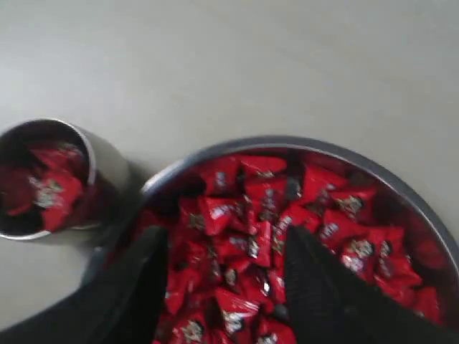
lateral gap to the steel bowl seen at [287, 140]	0.039 meters right
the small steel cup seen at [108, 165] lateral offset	0.068 meters left
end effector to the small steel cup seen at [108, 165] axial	0.090 meters
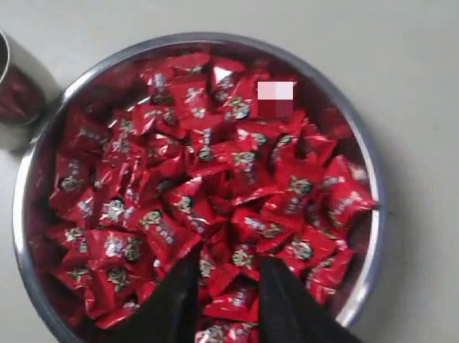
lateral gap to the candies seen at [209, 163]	0.012 meters left
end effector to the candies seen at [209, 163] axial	0.155 meters
